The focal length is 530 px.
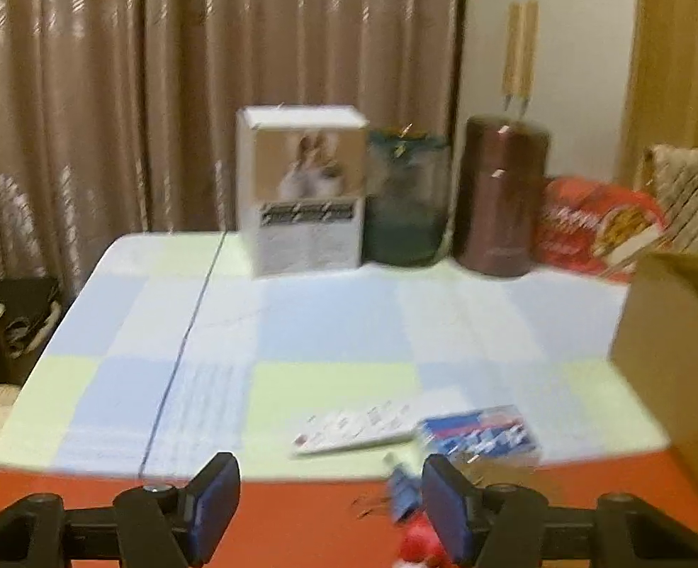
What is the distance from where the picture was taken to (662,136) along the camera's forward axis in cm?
73.1

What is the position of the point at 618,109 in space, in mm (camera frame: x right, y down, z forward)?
(429, -287, 739)

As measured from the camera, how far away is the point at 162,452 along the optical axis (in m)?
0.362

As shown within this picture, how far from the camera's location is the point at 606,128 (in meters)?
0.778

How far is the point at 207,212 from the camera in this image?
1510 millimetres

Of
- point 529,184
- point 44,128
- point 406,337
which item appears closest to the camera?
point 406,337

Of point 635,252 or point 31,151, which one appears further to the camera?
point 31,151

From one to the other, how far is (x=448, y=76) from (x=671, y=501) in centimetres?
133.9

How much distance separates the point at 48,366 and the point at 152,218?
44.43 inches

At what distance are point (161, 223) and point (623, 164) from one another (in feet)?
3.998

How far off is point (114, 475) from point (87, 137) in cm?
133.4

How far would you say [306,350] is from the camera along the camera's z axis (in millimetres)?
496

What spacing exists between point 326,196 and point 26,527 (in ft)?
1.780

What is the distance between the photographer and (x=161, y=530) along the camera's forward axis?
80 millimetres

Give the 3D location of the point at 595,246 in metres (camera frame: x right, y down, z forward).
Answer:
(0.339, -0.057, 0.674)

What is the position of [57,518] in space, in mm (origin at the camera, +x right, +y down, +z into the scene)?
(-52, 41, 78)

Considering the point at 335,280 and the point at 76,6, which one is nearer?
the point at 335,280

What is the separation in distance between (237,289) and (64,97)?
1.144 metres

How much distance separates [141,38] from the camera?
1262 mm

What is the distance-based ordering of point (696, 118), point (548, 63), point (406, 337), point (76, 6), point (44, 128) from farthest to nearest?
point (44, 128)
point (76, 6)
point (548, 63)
point (696, 118)
point (406, 337)

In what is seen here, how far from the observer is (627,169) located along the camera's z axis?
29.63 inches

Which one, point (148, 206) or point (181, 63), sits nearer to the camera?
point (181, 63)

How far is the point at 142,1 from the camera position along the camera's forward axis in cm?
122.3
